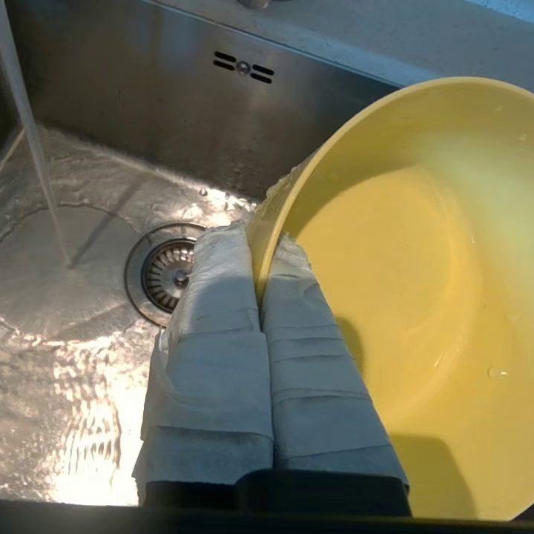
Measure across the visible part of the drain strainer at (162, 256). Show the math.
Physical span ≈ 10.6 cm
Endpoints: (145, 315), (172, 223)
Apparent span = √((172 − 145)² + (315 − 223)²) = 96 px
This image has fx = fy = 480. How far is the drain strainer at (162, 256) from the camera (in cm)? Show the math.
Depth = focal length × physical span ÷ apparent span = 480 × 10.6 ÷ 96 = 53.0 cm
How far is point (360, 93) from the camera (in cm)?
36.4
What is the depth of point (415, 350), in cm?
18.8
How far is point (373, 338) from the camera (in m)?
0.183
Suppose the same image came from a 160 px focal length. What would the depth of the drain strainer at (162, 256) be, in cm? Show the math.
Depth = focal length × physical span ÷ apparent span = 160 × 10.6 ÷ 96 = 17.7 cm
